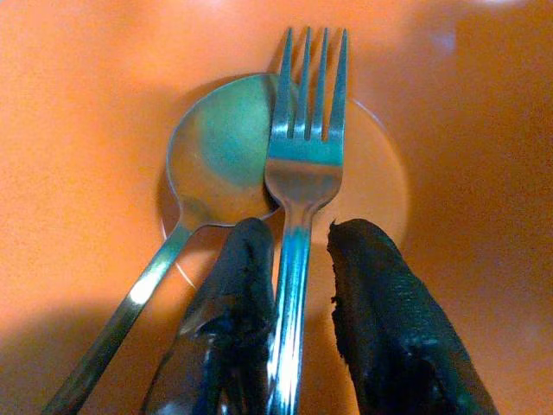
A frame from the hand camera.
How much is the distance from the fork @ <302, 164> to the spot at <63, 326>? (in cm)
=> 8.6 centimeters
From where the camera stands, is the spot at <39, 212> or the spot at <380, 86> closer?
=> the spot at <39, 212>
What's the length of the vector from the spot at <380, 86> to the spot at <179, 226>? (in cm)
=> 9.5 centimeters
quick q: the spot at <179, 226> under 20 centimeters from the cam? True or false?
=> true
Hey, which is nearer the camera, the spot at <63, 326> or the fork @ <302, 164>?
=> the spot at <63, 326>
How far does the camera sit from the spot at <251, 82>? (in cm)
=> 12.9 centimeters
Range to the spot at <67, 337>? (in cm)
=> 9.6 centimeters
